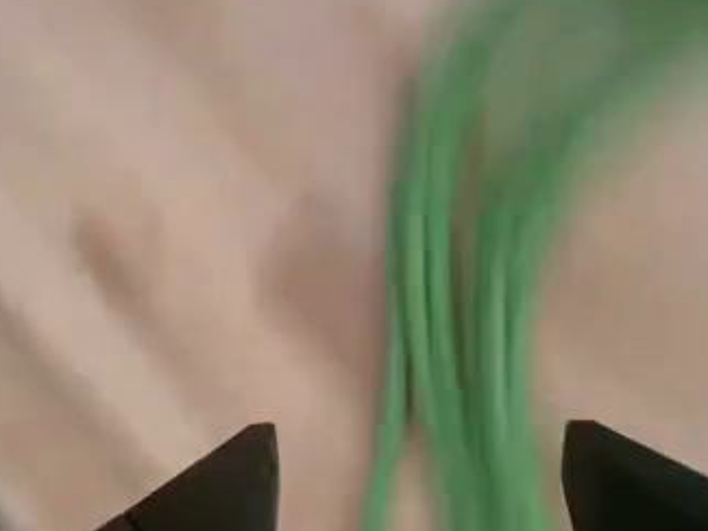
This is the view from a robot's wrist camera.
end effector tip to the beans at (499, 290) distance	3.6 inches
